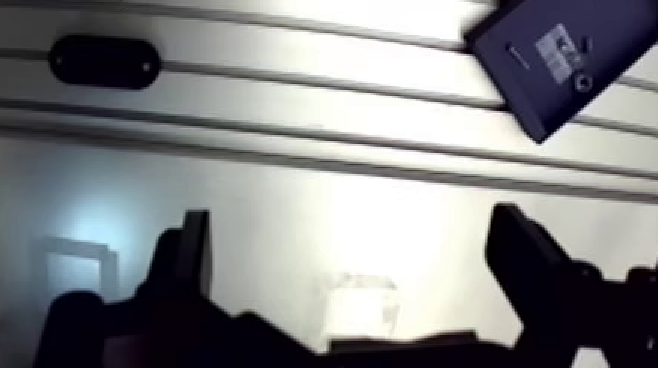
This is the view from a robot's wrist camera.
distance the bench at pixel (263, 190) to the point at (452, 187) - 185 millimeters
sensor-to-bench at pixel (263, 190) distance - 539 millimeters
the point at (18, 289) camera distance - 552 millimeters
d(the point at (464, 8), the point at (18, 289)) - 540 millimeters
